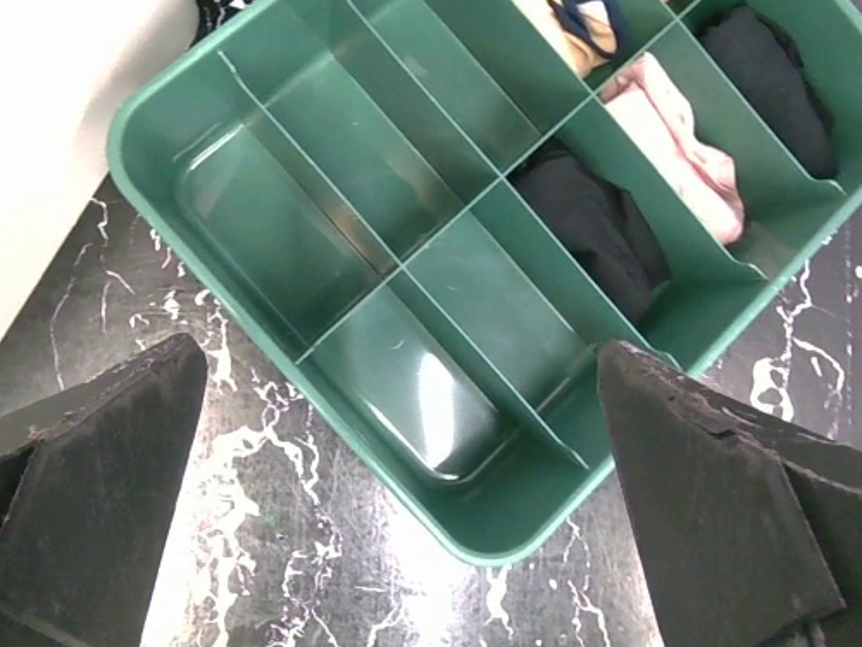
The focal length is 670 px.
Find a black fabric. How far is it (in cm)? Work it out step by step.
Location: (757, 54)
Opposite edges: (724, 15), (831, 146)
Size in pixels = √((831 - 724)² + (146 - 15)²) = 169 px
Physical size ≈ 8.3 cm
Depth = focal length · physical size / size in pixels = 670 · 8.3 / 169 = 32.9 cm
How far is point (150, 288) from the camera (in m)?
0.328
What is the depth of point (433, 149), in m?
0.333
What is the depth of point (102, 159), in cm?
31.5
